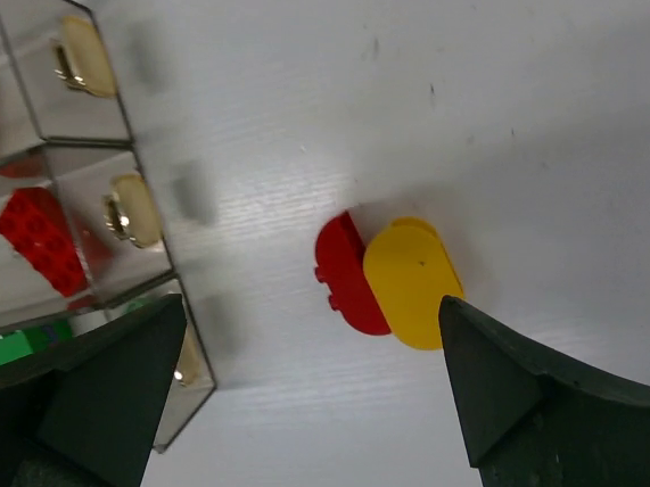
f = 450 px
distance to point (446, 156) minus distance to point (586, 419) (centimetres) = 16.2
point (372, 410) depth (centimetres) = 26.1
distance from camera to point (241, 262) (centimetres) = 26.1
range to point (646, 229) (centimetres) = 21.2
